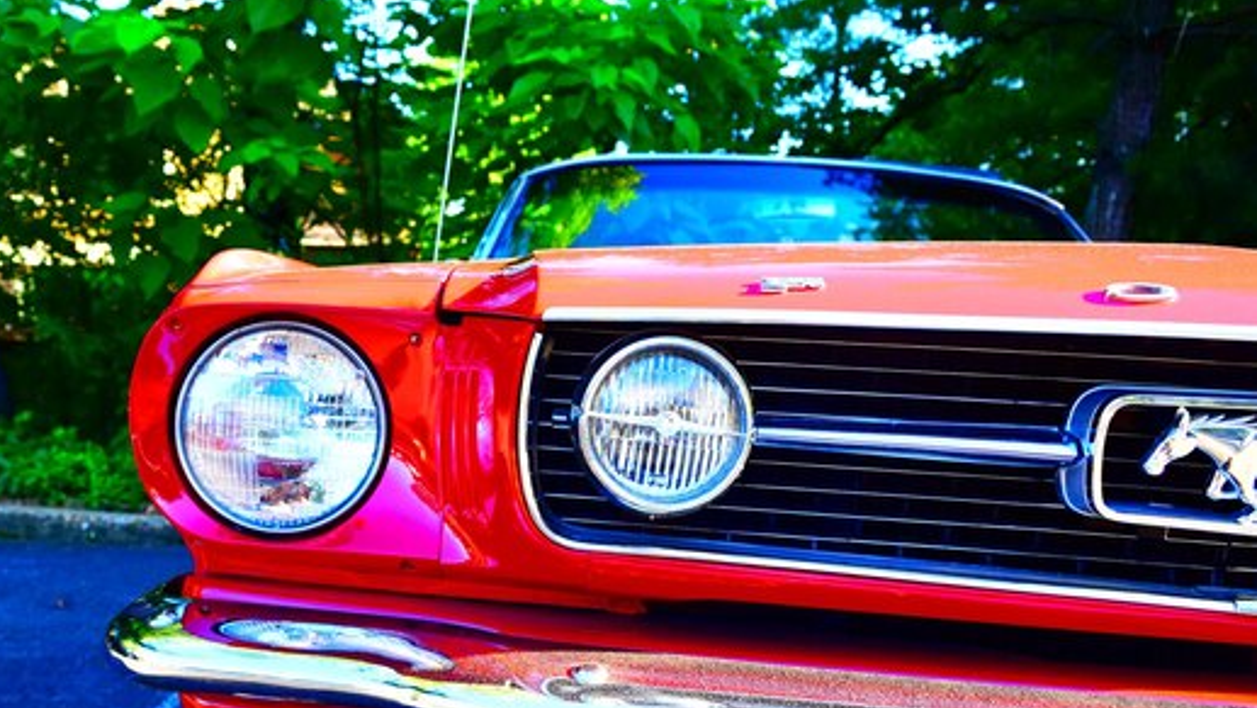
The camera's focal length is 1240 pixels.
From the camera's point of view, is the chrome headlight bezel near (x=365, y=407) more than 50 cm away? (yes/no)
Yes.
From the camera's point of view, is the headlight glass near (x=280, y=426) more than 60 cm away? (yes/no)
Yes.
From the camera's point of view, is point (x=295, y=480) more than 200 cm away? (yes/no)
No.
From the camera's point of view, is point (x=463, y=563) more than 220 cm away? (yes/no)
No.
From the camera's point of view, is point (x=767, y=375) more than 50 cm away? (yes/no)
Yes.
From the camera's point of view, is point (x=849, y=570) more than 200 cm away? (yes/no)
No.
